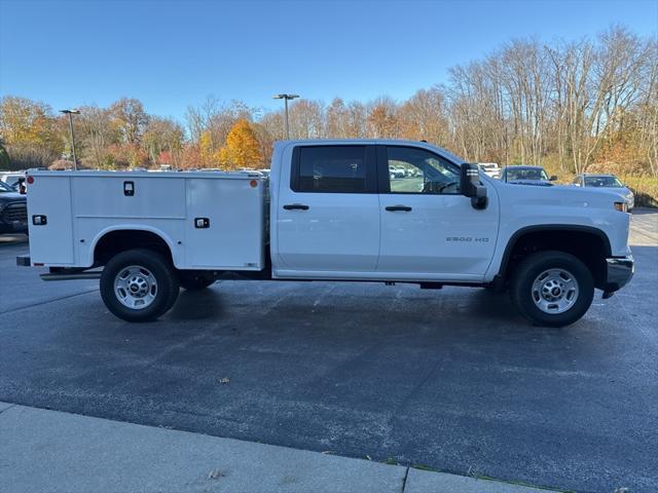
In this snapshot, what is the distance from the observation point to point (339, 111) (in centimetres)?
5956

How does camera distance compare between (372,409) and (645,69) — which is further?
(645,69)

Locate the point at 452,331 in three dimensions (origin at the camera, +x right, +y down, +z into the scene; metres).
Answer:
(1.41, 0.97, 5.77)

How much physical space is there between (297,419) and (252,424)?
324 mm

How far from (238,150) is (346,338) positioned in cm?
4310

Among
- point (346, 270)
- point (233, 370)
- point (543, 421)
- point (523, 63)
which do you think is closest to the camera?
point (543, 421)

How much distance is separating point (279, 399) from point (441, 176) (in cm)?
304

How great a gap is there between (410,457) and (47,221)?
4923 millimetres

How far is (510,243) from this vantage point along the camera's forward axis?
5547mm

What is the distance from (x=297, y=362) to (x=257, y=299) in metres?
2.71

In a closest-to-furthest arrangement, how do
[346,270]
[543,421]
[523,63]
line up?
1. [543,421]
2. [346,270]
3. [523,63]

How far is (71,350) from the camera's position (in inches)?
206

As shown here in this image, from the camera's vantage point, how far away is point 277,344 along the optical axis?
5371 mm

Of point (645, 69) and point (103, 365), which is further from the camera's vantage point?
point (645, 69)

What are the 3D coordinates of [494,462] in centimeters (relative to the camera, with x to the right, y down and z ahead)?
(100, 131, 307)

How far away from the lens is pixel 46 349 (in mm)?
5262

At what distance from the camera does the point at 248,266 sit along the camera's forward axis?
586 cm

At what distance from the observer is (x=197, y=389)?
4199mm

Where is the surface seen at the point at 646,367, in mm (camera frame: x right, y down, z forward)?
(2891, 1101, 4617)

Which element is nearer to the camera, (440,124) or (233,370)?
(233,370)

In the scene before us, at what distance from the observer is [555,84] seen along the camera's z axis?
39.3 meters

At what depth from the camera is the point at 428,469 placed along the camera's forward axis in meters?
2.99

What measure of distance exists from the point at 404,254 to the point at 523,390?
203cm
